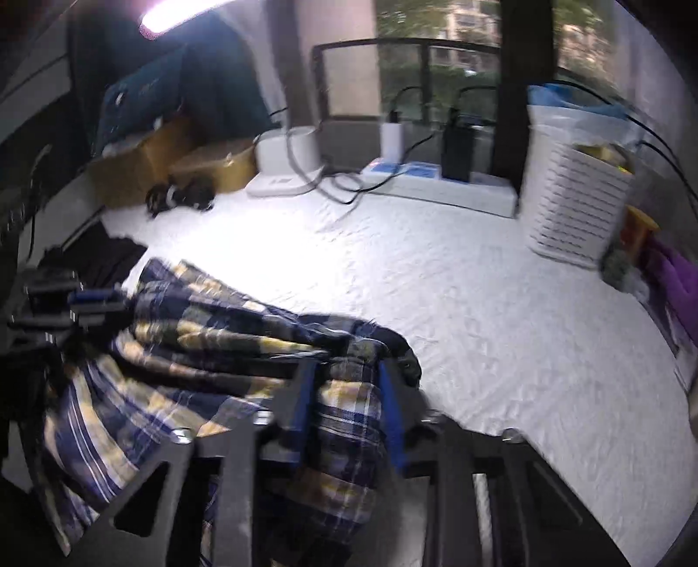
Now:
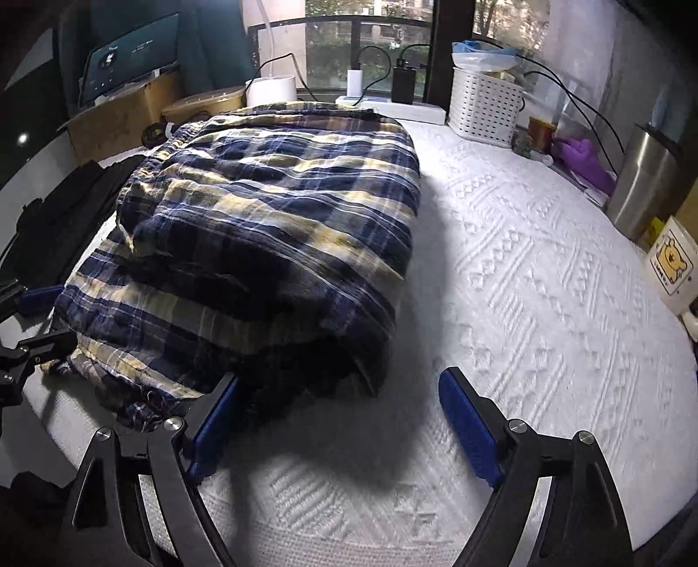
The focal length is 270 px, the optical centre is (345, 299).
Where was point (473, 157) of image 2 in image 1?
[538, 312]
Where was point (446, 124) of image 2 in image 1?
[514, 217]
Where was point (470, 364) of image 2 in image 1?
out of view
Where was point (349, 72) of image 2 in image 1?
[384, 127]
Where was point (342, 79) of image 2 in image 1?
[379, 133]
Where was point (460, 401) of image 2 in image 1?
on the gripper
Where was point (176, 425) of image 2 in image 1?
on the gripper
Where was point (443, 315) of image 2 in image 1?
out of view
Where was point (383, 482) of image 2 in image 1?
out of view
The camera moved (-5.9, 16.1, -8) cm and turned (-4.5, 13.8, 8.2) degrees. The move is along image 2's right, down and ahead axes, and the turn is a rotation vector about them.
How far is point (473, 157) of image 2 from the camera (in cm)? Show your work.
Match in image 1: (538, 312)
Lens distortion: too large to triangulate
Depth by eye ≈ 28.6 cm
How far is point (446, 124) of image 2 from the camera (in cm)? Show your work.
Match in image 1: (514, 217)
Lens distortion: too large to triangulate
Depth by eye ≈ 37.6 cm
